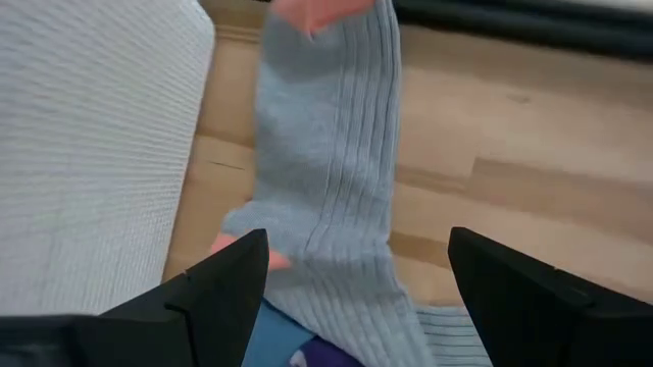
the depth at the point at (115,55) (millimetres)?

Approximately 143 millimetres.

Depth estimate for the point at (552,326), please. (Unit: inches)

2.5 inches from the camera.

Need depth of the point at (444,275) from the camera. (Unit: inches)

About 8.0 inches from the camera.

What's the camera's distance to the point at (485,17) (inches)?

That's 7.4 inches.

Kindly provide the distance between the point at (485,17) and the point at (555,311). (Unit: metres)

0.179 metres

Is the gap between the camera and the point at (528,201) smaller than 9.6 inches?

Yep

